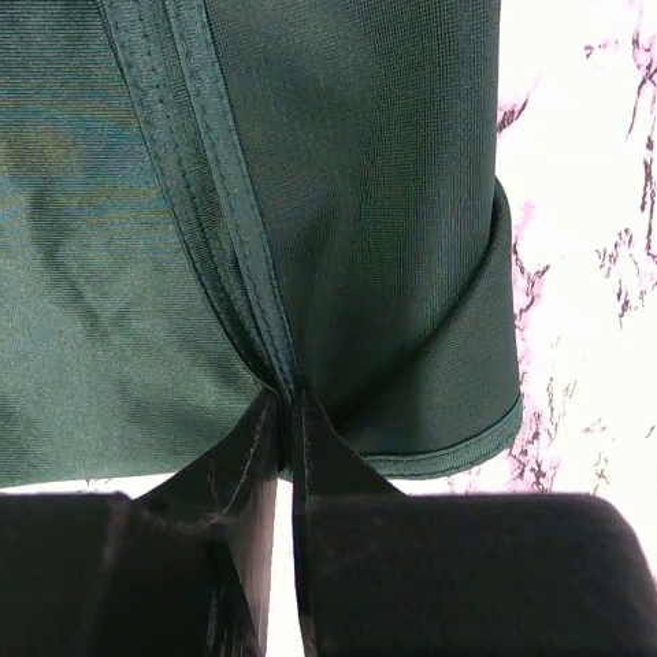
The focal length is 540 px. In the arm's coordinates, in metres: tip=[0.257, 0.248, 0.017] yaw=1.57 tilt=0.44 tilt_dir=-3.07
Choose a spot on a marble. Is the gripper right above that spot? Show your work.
Marble: pixel (620, 117)
Where the gripper would land: (287, 402)
Error right in the image ≈ 0.076 m
Error up in the image ≈ 0.073 m
Image right, in the arm's axes = (cos(yaw), sin(yaw)) = (cos(1.57), sin(1.57)) = (0.001, 1.000)
Image up, in the arm's axes = (-sin(yaw), cos(yaw)) = (-1.000, 0.001)
Move = error right * image right + error up * image up = 0.076 * (0.001, 1.000) + 0.073 * (-1.000, 0.001) = (-0.073, 0.076) m
Target = tip + move = (0.257, 0.248) + (-0.073, 0.076) = (0.184, 0.324) m
Distance to move = sqrt((-0.073)^2 + 0.076^2) = 0.105 m
Lined up (within 0.02 m)? 0.105 >= 0.02, so no
